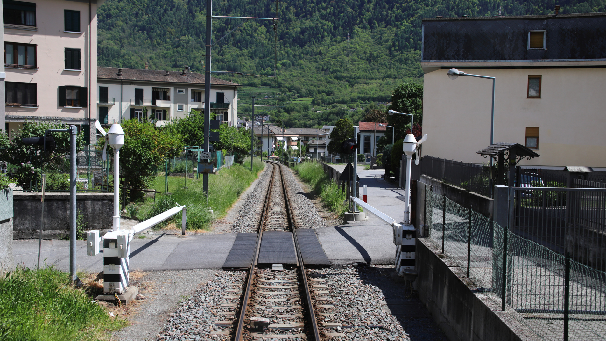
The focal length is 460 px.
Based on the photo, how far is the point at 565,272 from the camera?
4331 millimetres

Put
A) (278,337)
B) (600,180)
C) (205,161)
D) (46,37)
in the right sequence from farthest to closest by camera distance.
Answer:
(46,37)
(205,161)
(600,180)
(278,337)

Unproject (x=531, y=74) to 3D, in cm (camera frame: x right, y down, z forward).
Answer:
(1400, -587, 2789)

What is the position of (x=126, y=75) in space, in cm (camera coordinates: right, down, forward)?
(-2341, -1258, 6025)

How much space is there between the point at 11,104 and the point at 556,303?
37012 mm

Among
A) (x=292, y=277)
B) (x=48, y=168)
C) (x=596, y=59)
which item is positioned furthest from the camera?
(x=596, y=59)

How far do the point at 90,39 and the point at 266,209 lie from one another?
23.6 metres

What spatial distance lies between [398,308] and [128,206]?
36.3 feet

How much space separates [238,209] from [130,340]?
14481mm

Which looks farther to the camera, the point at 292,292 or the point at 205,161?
the point at 205,161

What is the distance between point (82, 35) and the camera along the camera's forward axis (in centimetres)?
3438

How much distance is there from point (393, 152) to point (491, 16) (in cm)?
1184

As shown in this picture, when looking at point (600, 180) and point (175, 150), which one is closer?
point (600, 180)

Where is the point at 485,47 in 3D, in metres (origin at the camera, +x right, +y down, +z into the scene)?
(11.43, -7.66, 28.52)

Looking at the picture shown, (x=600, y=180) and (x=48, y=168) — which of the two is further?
(x=48, y=168)

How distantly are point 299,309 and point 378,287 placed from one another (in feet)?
6.60

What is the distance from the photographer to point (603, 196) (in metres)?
8.11

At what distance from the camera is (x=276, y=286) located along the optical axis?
8626 mm

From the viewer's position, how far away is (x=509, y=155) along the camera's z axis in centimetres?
1535

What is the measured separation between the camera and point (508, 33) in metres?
28.2

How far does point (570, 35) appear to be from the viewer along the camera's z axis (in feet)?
89.7

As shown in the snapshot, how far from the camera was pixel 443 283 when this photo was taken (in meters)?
7.13

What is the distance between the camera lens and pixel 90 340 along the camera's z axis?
5.77m
